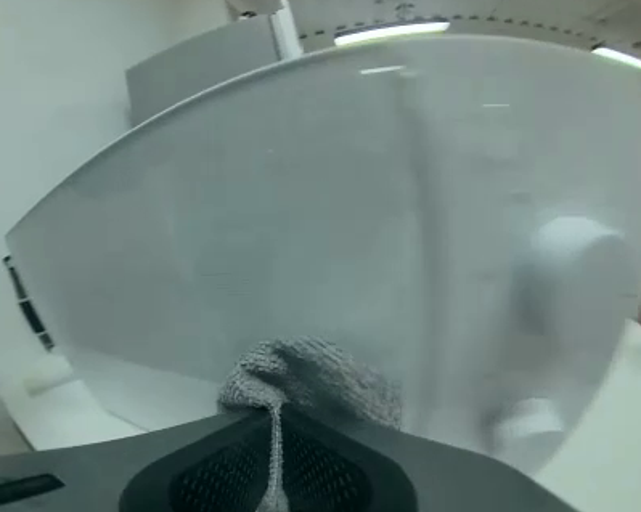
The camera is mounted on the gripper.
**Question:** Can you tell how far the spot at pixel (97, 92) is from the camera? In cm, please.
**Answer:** around 58.1cm

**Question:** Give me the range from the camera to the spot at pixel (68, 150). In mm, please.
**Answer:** around 496mm

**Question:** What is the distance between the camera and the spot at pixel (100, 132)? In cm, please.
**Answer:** around 61.2cm

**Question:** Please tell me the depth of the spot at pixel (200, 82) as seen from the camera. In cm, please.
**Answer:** around 65.8cm

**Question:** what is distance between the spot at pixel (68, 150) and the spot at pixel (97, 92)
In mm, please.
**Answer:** around 285mm

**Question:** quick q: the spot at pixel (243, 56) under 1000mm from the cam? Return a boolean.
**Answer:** true

